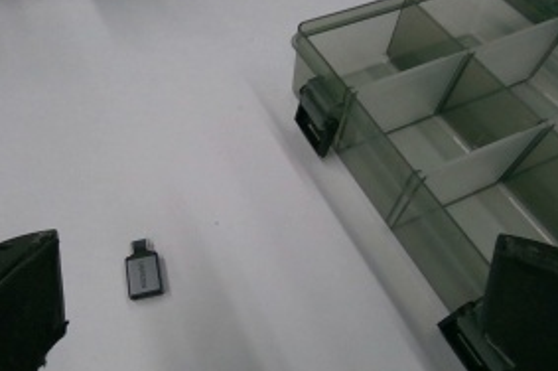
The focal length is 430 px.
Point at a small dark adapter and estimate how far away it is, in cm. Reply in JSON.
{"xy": [146, 287], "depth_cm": 18.0}
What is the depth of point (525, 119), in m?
0.179
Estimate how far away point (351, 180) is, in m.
0.211
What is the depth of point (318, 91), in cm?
19.4
